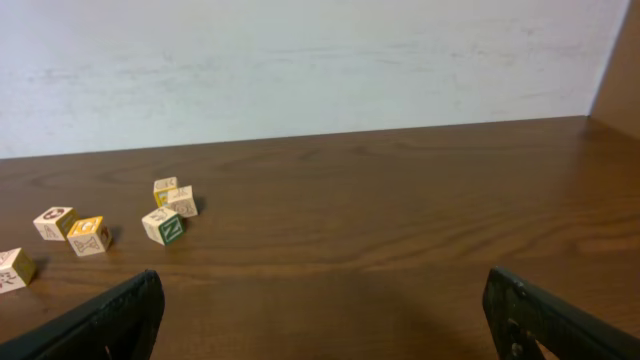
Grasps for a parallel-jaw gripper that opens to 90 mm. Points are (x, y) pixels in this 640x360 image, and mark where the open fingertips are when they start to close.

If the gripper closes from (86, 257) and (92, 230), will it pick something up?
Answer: Yes

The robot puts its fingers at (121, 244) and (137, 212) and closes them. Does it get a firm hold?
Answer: No

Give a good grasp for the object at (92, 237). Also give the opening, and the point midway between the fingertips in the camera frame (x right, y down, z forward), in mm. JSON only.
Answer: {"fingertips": [[81, 262], [107, 222]], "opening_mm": 68, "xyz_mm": [-254, 72, 369]}

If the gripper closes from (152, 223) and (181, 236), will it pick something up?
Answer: Yes

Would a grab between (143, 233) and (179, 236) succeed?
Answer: Yes

